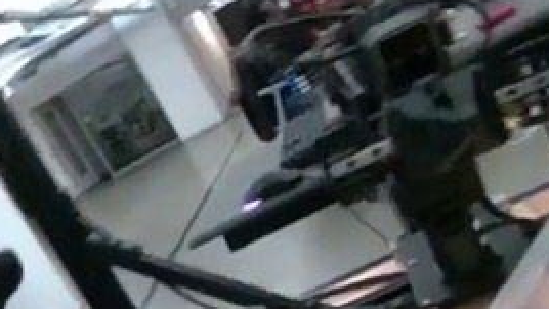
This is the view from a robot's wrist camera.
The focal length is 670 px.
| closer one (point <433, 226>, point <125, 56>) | point <433, 226> |
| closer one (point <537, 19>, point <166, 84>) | point <537, 19> |
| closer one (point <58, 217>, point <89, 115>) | point <58, 217> |
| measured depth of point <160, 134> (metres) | 5.45 |
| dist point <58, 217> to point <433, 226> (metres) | 0.39 |
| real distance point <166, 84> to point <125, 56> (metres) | 0.39 |
